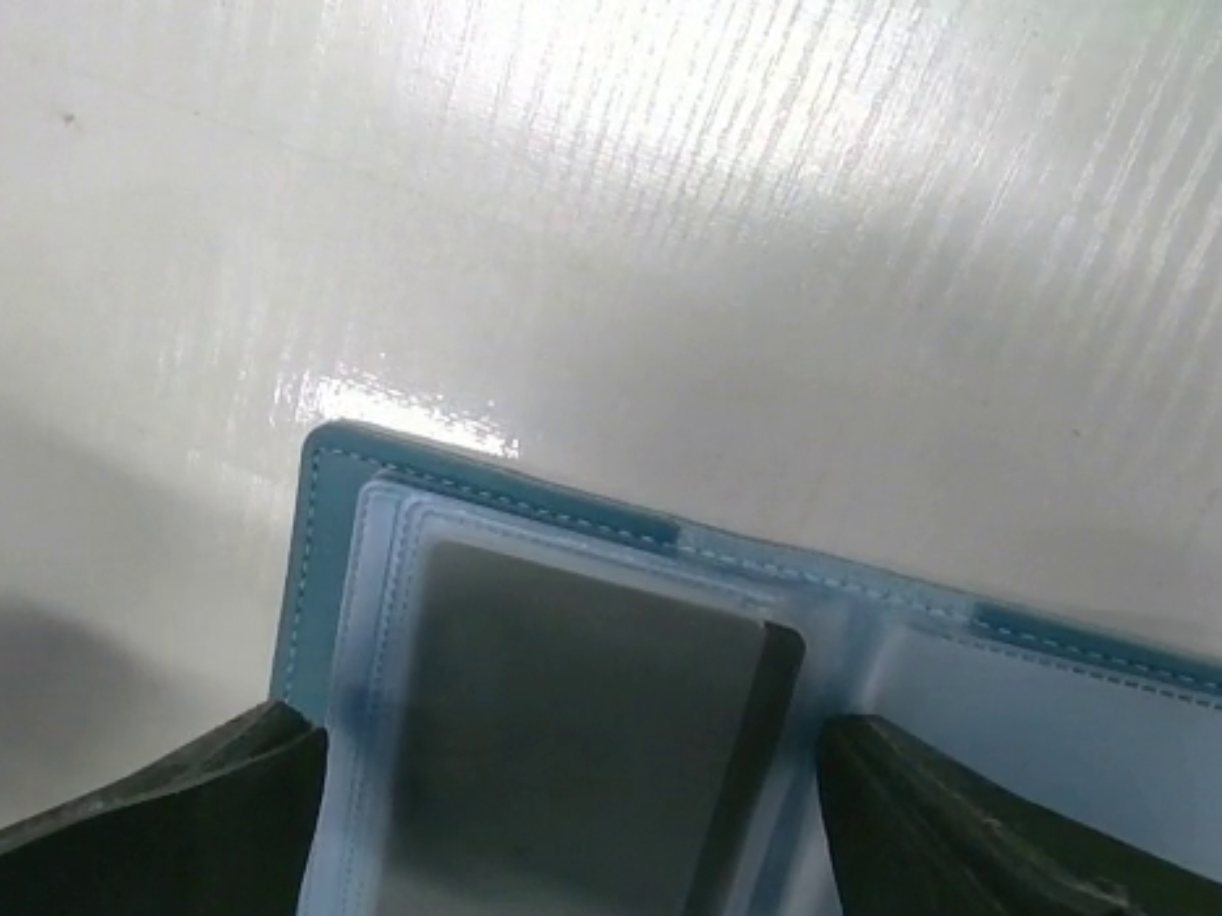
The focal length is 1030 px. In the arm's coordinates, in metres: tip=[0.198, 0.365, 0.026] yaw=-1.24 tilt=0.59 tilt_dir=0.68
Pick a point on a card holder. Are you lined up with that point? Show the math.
Card holder: pixel (571, 883)
Where the gripper would land: (583, 702)
Offset right in the image ≈ -0.003 m
Offset up in the image ≈ -0.032 m
Image right, in the arm's axes = (cos(yaw), sin(yaw)) = (cos(-1.24), sin(-1.24)) = (0.325, -0.946)
Image up, in the arm's axes = (-sin(yaw), cos(yaw)) = (0.946, 0.325)
Move = offset right × image right + offset up × image up = -0.003 × (0.325, -0.946) + (-0.032) × (0.946, 0.325) = (-0.031, -0.008) m
New position = tip + move = (0.198, 0.365) + (-0.031, -0.008) = (0.167, 0.357) m
Distance to move = √((-0.031)² + (-0.008)²) = 0.032 m
Lined up (within 0.02 m)? 0.032 ≥ 0.02, so no
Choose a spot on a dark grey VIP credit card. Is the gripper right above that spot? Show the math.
Dark grey VIP credit card: pixel (587, 721)
Where the gripper would land: (583, 702)
Offset right in the image ≈ 0.000 m
Offset up in the image ≈ -0.003 m
Image right, in the arm's axes = (cos(yaw), sin(yaw)) = (cos(-1.24), sin(-1.24)) = (0.325, -0.946)
Image up, in the arm's axes = (-sin(yaw), cos(yaw)) = (0.946, 0.325)
Move = offset right × image right + offset up × image up = 0.000 × (0.325, -0.946) + (-0.003) × (0.946, 0.325) = (-0.003, -0.001) m
New position = tip + move = (0.198, 0.365) + (-0.003, -0.001) = (0.195, 0.364) m
Distance to move = √((-0.003)² + (-0.001)²) = 0.003 m
Lined up (within 0.02 m)? 0.003 < 0.02, so yes
